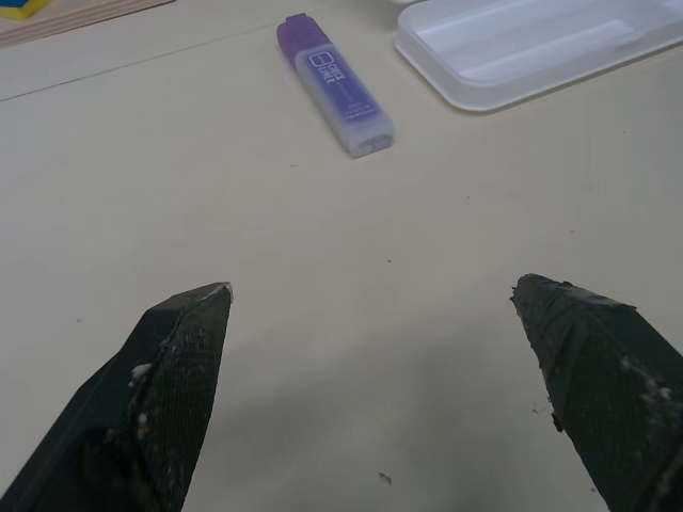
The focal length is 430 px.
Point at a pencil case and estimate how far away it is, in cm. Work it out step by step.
Position in the image: (540, 48)
Edges: (403, 56), (644, 56)
Span in the image = 644 - 403 = 241 px
Physical span ≈ 13.2 cm
Depth = focal length × physical span / span in the image = 430 × 13.2 / 241 = 23.6 cm
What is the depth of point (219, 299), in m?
0.096
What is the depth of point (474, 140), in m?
0.208
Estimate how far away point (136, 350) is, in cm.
6.7
